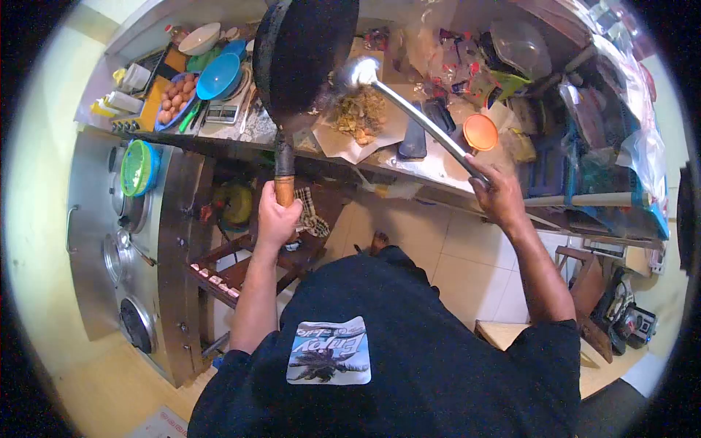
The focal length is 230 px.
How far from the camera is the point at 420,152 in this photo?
0.54 m

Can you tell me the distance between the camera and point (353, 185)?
1.37 meters

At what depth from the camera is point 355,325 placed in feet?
0.84

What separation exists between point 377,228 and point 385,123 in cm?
88.7

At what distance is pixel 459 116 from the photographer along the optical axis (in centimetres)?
53.5

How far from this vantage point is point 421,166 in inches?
21.92

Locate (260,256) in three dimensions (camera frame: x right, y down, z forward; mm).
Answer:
(-158, 68, 370)

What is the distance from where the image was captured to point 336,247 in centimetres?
136.0

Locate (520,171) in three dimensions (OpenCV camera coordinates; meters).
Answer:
(0.484, -0.132, 0.504)

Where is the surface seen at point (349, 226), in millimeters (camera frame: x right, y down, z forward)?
(-12, 50, 1378)

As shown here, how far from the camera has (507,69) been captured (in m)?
0.37

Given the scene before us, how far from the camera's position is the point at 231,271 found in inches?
27.49

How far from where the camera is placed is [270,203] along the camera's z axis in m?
0.39
